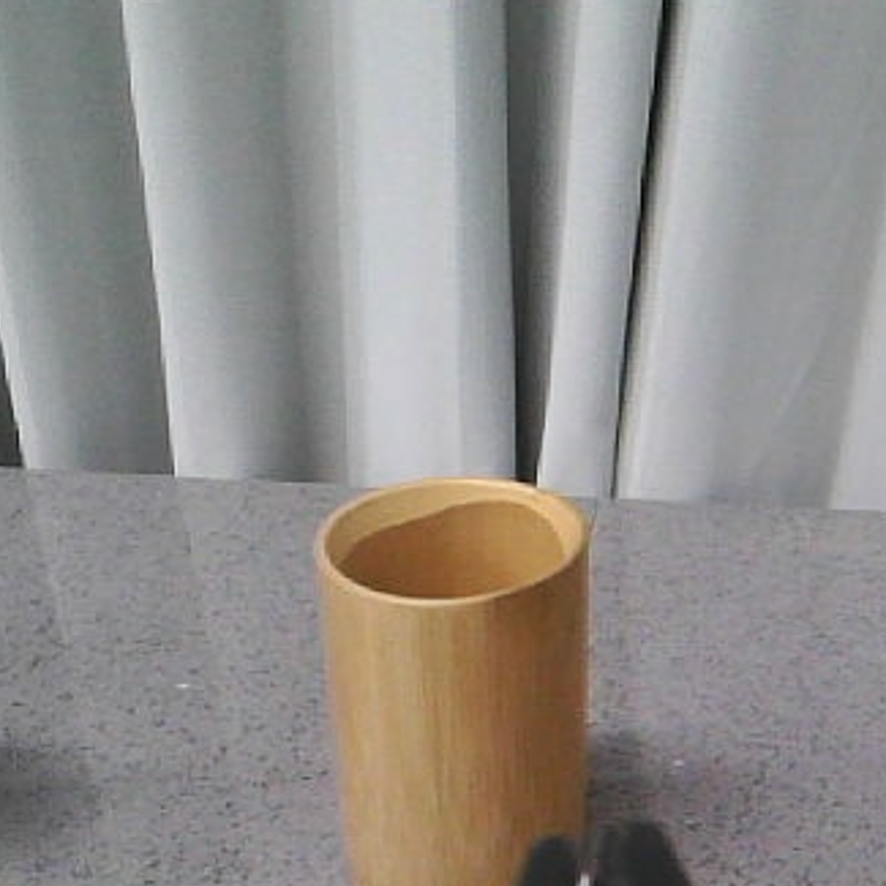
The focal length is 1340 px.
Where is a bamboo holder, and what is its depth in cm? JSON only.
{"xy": [478, 622], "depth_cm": 36.1}
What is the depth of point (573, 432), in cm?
70.3
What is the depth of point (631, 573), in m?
0.642
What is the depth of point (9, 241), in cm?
68.6
